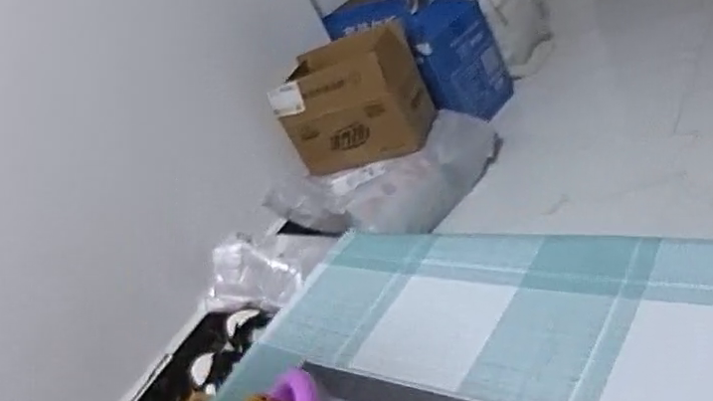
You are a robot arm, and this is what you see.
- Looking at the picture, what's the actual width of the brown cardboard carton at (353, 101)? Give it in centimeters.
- It measures about 29.2 centimeters.
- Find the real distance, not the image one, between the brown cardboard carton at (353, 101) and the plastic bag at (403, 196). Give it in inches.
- My estimate is 8.3 inches.
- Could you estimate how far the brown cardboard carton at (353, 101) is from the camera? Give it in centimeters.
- The depth is 112.4 centimeters.
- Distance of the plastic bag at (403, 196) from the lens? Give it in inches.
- Estimated at 44.0 inches.
